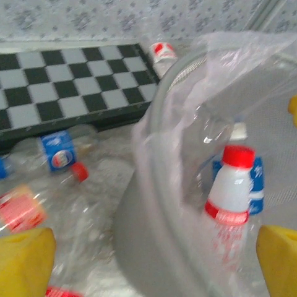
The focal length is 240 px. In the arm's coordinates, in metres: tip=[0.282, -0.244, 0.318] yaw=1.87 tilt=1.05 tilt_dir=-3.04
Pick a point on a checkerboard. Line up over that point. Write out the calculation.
Checkerboard: pixel (49, 86)
Where the gripper would land: (85, 285)
Gap right in the picture ≈ -0.111 m
Gap up in the picture ≈ 0.300 m
Picture right, in the arm's axes = (cos(yaw), sin(yaw)) = (cos(1.87), sin(1.87)) = (-0.295, 0.956)
Picture up, in the arm's axes = (-sin(yaw), cos(yaw)) = (-0.956, -0.295)
Move = gap right × picture right + gap up × picture up = -0.111 × (-0.295, 0.956) + 0.300 × (-0.956, -0.295) = (-0.254, -0.195) m
Goal = tip + move = (0.282, -0.244) + (-0.254, -0.195) = (0.028, -0.439) m
Distance to move = √((-0.254)² + (-0.195)²) = 0.320 m
Already lined up (within 0.02 m)? 0.320 ≥ 0.02, so no
